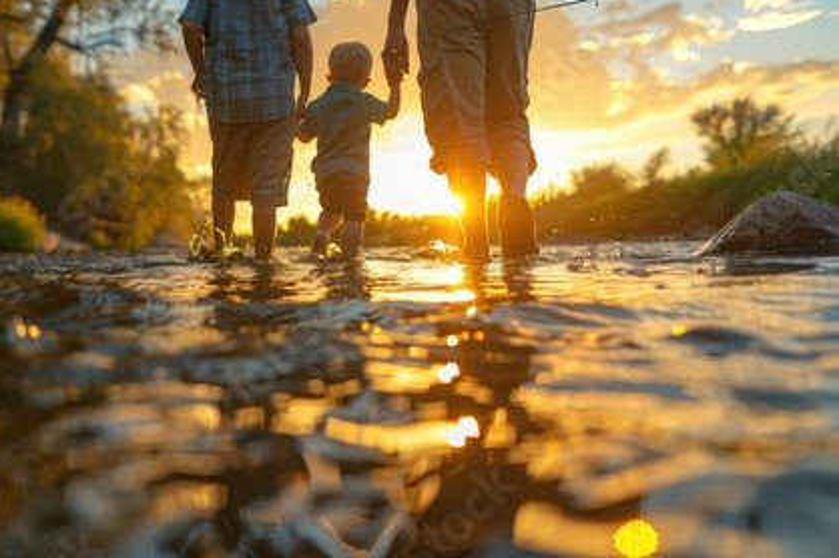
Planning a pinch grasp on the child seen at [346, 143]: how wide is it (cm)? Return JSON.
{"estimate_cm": 27}

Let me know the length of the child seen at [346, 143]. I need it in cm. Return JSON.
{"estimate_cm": 77}

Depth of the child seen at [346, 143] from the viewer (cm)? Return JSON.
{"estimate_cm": 361}

